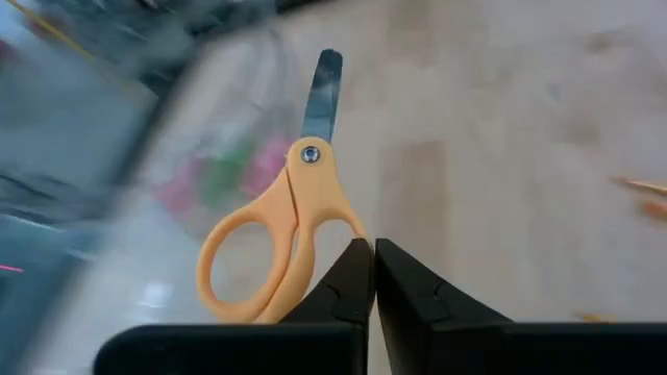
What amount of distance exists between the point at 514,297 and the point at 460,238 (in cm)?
4.4

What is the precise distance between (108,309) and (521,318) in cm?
31.4

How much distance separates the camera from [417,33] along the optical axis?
336 millimetres

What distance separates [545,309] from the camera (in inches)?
6.60

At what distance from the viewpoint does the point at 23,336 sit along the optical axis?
0.933ft

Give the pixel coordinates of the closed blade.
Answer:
(324, 89)

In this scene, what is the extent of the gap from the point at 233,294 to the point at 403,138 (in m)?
0.175

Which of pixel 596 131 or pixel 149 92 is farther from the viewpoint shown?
pixel 149 92

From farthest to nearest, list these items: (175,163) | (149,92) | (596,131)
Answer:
(149,92), (175,163), (596,131)

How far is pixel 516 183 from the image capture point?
0.210 metres

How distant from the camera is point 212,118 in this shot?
0.401 metres

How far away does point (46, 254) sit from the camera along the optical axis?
0.993 feet

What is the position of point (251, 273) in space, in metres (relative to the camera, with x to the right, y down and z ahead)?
(-0.063, 0.062, 0.251)

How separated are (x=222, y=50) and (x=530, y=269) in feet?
1.605

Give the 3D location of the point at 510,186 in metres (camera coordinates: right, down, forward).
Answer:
(0.109, -0.002, 0.211)

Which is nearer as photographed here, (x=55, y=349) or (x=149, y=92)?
(x=55, y=349)

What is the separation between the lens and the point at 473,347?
0.043 meters

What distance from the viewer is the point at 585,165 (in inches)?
7.86
